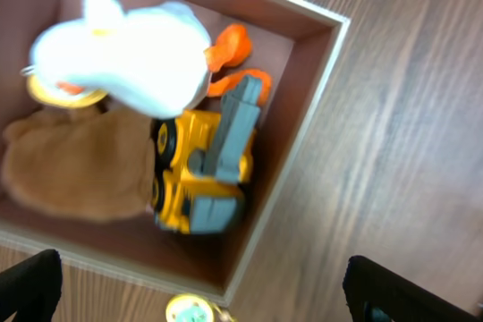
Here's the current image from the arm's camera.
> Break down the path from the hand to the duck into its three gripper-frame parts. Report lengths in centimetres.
left by 4.0, up by 5.3, forward by 11.5
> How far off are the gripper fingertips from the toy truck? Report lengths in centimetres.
11.3
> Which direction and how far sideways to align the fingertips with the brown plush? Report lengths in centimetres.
left by 8.0
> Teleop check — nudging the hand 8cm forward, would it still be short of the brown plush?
yes
